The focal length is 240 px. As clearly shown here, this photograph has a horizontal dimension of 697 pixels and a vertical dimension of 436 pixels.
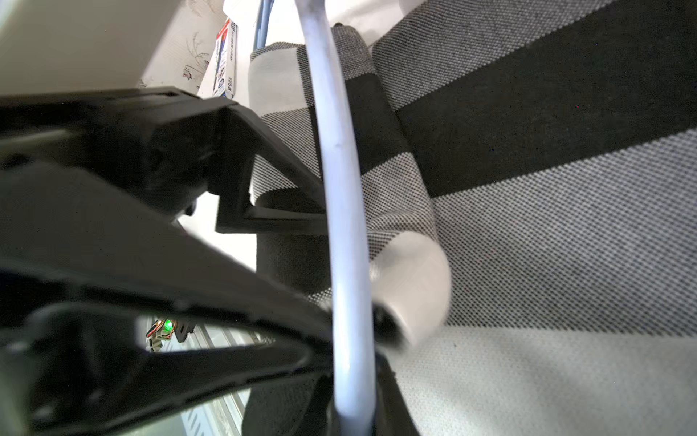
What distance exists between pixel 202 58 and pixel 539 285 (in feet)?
2.379

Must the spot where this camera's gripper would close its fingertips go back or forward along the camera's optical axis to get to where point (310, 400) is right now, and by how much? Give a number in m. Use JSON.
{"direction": "back", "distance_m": 0.026}

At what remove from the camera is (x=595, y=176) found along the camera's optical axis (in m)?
0.113

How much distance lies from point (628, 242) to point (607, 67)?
7.9 cm

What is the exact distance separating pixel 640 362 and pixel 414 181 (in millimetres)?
122

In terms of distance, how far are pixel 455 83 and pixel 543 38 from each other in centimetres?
4.8

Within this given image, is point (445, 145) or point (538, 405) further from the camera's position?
point (445, 145)

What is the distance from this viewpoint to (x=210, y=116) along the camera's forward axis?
4.03 inches

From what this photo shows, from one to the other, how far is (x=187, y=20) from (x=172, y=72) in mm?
107

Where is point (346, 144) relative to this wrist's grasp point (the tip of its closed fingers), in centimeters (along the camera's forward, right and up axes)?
(-2.1, -0.2, 7.1)

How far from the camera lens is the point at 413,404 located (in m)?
0.139

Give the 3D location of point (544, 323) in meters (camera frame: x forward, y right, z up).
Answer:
(0.114, 0.090, -0.046)

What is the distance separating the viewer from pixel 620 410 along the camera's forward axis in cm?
9.5

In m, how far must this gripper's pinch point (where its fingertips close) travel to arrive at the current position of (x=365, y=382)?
0.036

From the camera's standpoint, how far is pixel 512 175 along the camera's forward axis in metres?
0.133

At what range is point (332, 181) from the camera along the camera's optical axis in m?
0.071

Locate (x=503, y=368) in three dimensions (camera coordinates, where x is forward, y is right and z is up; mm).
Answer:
(119, 74, -69)

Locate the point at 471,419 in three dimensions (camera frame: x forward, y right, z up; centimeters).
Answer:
(12.2, 6.0, -9.4)

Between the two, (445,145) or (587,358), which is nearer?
(587,358)

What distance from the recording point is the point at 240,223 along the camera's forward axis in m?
0.138

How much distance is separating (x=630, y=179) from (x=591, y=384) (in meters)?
0.083

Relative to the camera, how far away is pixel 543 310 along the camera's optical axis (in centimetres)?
11.5

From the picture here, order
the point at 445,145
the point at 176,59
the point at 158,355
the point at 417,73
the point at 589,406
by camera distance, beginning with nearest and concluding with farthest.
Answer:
1. the point at 158,355
2. the point at 589,406
3. the point at 445,145
4. the point at 417,73
5. the point at 176,59

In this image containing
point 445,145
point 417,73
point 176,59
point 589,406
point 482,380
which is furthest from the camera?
point 176,59

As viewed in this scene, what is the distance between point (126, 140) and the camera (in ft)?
0.243

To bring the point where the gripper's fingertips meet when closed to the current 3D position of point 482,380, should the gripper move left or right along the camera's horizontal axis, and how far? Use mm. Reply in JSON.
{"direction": "right", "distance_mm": 65}

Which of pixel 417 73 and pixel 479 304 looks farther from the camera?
pixel 417 73
